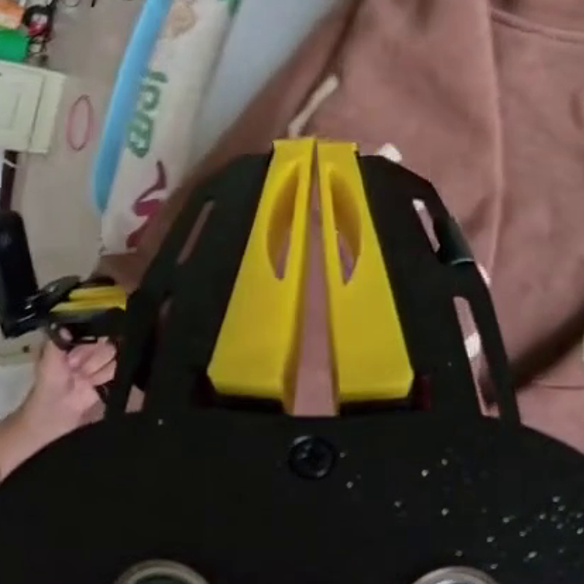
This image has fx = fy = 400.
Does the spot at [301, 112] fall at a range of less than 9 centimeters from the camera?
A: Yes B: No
B
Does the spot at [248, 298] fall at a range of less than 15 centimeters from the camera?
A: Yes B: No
A
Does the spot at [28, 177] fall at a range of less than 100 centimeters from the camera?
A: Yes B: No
B
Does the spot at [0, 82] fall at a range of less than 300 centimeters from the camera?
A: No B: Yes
B
